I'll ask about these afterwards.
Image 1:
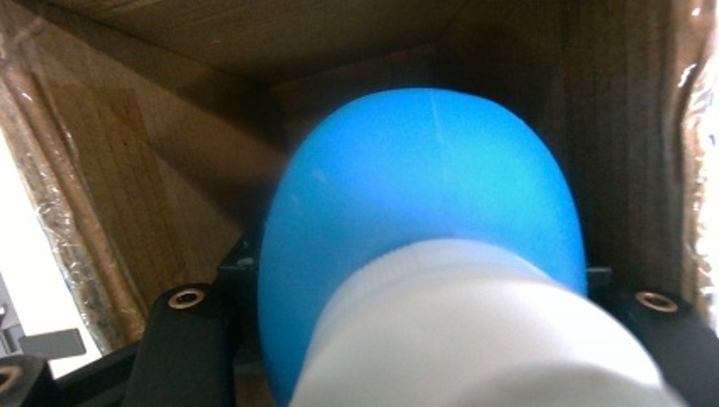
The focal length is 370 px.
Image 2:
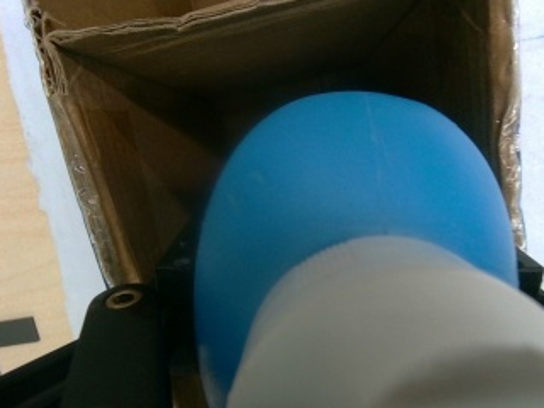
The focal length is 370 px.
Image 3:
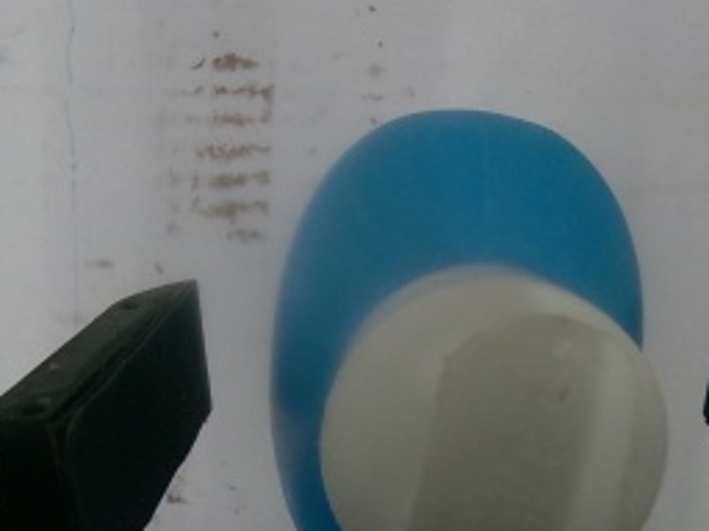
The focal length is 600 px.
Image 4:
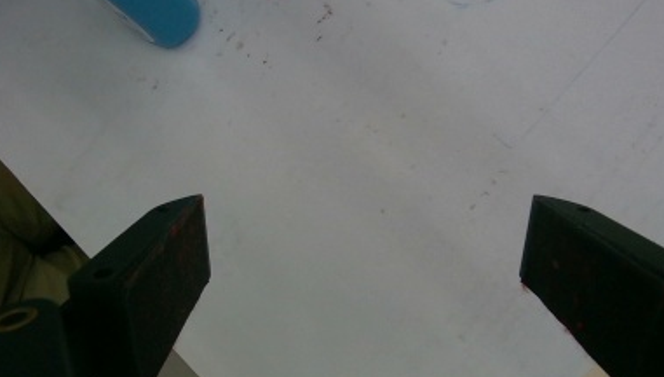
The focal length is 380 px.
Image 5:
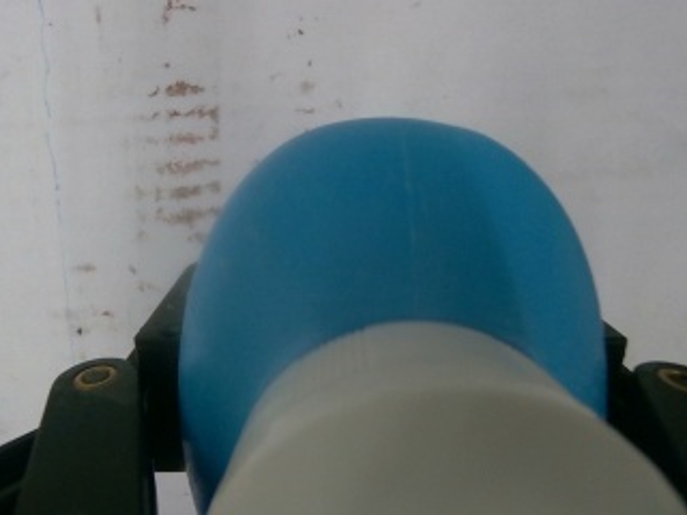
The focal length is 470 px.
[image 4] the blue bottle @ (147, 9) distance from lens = 23.8 centimetres
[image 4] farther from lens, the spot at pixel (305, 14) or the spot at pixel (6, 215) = the spot at pixel (6, 215)
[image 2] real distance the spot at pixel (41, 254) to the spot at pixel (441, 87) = 30.9 centimetres
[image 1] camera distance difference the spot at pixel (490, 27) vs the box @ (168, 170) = 3.0 centimetres
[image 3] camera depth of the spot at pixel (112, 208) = 24.8 centimetres
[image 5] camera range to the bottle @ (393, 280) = 8.1 centimetres
